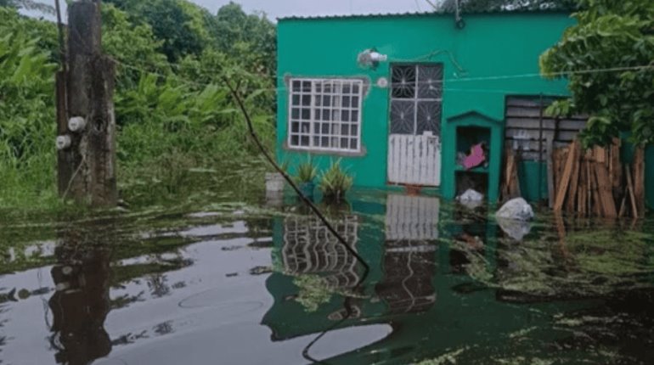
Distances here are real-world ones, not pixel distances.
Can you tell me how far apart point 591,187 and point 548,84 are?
70.1 inches

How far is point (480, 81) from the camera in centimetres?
1107

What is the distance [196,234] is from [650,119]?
4719mm

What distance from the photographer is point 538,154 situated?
10656 mm

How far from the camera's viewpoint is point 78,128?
838 centimetres

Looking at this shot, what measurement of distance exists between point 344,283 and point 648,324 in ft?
7.68

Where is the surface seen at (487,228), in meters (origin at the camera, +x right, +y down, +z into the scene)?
(1.94, 0.56, 8.52)

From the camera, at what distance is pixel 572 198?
991 centimetres

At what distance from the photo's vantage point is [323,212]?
30.8 ft

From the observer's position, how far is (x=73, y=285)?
5.64m

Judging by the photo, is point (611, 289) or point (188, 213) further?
point (188, 213)

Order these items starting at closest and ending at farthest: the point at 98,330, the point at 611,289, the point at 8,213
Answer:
the point at 98,330
the point at 611,289
the point at 8,213

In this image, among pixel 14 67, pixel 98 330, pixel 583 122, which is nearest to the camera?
pixel 98 330

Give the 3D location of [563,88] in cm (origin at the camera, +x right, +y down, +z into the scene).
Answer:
(353, -140, 1047)

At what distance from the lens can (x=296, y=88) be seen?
1237cm

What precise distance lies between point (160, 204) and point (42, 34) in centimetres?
775

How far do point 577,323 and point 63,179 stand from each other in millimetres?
6313

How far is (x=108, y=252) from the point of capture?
6.75 metres

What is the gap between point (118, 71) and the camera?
1462 cm

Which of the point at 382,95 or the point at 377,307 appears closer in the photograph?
the point at 377,307

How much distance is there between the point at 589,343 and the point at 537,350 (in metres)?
0.41

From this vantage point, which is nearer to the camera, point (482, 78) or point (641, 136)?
point (641, 136)

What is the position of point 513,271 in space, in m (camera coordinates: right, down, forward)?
(1.71, 0.81, 6.42)
